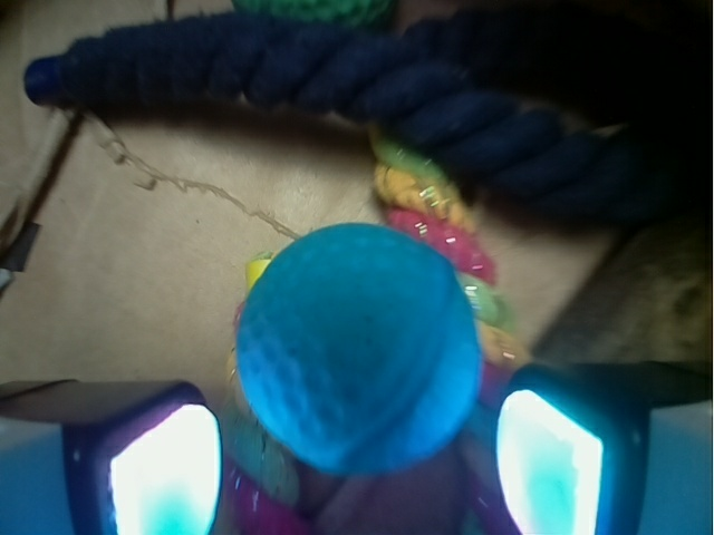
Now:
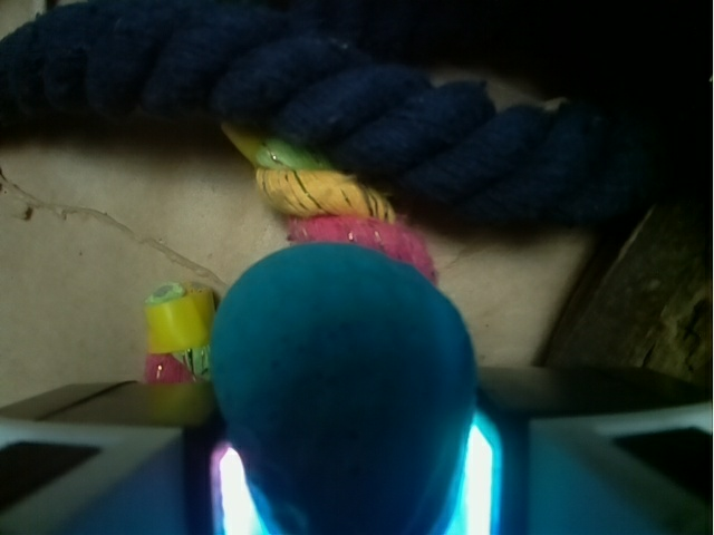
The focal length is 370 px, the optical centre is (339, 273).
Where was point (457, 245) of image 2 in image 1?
[516, 233]
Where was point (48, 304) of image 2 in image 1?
[164, 263]
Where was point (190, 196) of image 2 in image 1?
[297, 180]
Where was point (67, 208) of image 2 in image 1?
[188, 183]
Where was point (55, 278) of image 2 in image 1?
[172, 240]
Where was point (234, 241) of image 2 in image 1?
[333, 219]
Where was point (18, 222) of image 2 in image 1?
[141, 191]
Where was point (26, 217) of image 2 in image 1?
[150, 187]
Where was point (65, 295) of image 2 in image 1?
[180, 256]
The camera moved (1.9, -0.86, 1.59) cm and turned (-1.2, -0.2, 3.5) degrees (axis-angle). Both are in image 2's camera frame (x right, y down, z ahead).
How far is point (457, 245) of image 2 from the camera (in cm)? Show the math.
Match in image 1: (516, 233)
Lens distortion: small
With the camera's turn undone = (516, 233) rotated by (1.2, 0.2, -3.5) degrees = (515, 214)
Disparity in x = 515 - 457 = 58 px
Pixels from centre = 515 - 339 = 176 px
Depth = (focal length · move right - pixels from centre · move ahead) / disparity = (370 · 1.9 - 176 · 1.59) / 58 = (703 - 279.84) / 58 = 423.16 / 58 = 7.3 cm
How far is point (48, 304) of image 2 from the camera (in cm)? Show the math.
Match in image 1: (164, 263)
Lens distortion: too large to triangulate
Depth by eye ≈ 7.5 cm
